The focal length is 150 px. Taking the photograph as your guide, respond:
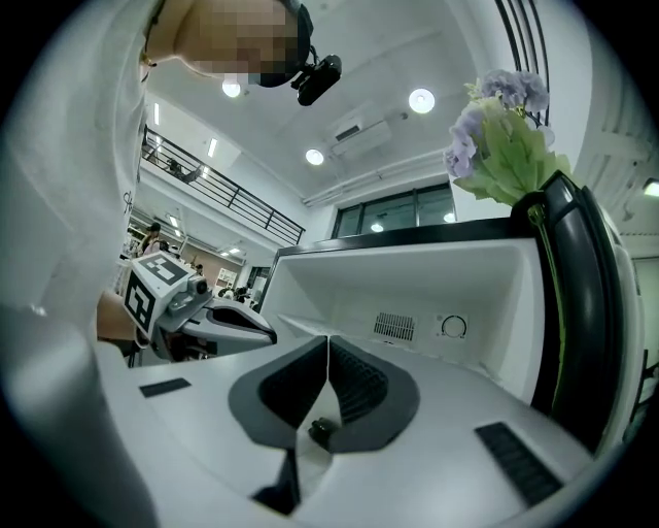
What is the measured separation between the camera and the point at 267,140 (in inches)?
145.40

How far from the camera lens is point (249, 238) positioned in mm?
4078

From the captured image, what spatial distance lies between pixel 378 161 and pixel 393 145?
0.602 m

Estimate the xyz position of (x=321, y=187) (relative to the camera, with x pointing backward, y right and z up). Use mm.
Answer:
(-5209, -270, 2524)

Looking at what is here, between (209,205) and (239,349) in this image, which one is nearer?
(239,349)

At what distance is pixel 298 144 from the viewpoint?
12.467 ft

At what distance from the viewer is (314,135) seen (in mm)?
3475

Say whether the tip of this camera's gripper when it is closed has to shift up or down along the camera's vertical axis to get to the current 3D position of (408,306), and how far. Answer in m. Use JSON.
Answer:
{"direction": "down", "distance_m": 0.051}

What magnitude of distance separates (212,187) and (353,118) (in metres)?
3.970

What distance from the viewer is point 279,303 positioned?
1.039 feet

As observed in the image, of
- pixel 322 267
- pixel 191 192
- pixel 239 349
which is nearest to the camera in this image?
pixel 239 349

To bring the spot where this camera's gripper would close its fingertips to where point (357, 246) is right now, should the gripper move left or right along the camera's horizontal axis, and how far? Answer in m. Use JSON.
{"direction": "right", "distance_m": 0.042}

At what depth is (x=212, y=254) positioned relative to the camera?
525.7 centimetres

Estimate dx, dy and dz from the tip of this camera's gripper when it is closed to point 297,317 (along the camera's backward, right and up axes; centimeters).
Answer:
(-23.5, -6.8, -8.3)

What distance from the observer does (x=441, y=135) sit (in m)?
2.556

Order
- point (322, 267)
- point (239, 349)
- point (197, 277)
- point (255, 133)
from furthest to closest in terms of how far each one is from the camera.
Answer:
point (255, 133) > point (322, 267) > point (197, 277) > point (239, 349)

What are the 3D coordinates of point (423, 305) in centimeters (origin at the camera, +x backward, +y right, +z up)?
(-28.1, 19.3, -9.7)

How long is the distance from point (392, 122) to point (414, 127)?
20.34 inches

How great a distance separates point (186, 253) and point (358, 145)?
666.7 cm

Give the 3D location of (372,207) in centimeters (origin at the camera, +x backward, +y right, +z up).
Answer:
(-433.3, 125.3, 148.1)

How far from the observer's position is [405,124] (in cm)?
267.3

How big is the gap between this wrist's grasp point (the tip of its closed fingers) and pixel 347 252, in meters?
0.115

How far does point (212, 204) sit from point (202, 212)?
0.336 metres

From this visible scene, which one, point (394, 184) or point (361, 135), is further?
point (394, 184)

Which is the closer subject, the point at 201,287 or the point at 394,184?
the point at 201,287

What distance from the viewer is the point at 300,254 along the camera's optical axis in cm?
27.7

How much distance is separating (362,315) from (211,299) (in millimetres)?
322
